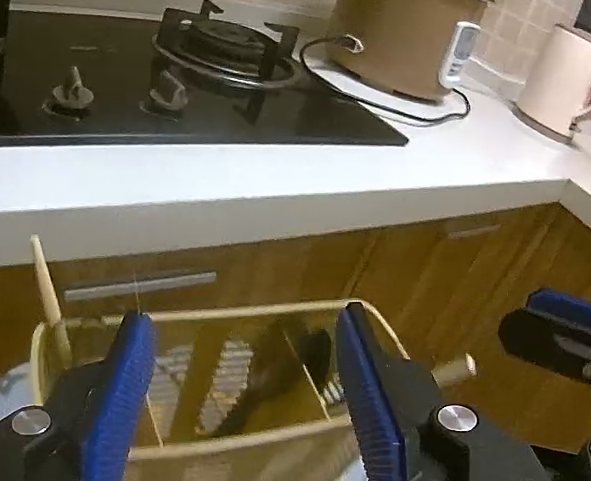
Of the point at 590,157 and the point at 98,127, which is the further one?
the point at 590,157

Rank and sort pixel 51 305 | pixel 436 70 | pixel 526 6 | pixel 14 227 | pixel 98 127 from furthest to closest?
pixel 526 6 → pixel 436 70 → pixel 98 127 → pixel 14 227 → pixel 51 305

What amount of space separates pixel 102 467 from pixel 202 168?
1.248 feet

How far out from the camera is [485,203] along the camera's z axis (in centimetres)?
68.5

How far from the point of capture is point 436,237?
2.298 feet

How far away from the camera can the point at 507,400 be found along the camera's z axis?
0.992m

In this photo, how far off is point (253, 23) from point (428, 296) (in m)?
0.613

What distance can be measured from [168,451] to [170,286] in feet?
0.909

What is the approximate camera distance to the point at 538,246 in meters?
0.904

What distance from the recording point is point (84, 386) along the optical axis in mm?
88

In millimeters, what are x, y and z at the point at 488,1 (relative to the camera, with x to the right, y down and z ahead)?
(340, -399, 786)

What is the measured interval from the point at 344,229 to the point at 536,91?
0.760 metres

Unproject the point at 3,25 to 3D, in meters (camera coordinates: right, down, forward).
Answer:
(-0.336, -0.246, 0.499)

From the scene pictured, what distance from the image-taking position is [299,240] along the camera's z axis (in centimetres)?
53.0

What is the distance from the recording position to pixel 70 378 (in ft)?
0.299

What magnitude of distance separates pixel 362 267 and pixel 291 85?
0.261 metres

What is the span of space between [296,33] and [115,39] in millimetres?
271

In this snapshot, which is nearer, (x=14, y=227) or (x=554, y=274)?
(x=14, y=227)

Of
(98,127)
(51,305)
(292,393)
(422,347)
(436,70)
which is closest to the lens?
(51,305)

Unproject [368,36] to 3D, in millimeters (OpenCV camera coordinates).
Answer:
(126, -331, 810)

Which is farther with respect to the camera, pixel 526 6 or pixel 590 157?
pixel 526 6

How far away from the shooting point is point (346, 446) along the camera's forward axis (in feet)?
0.852

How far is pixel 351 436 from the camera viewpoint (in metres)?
0.250
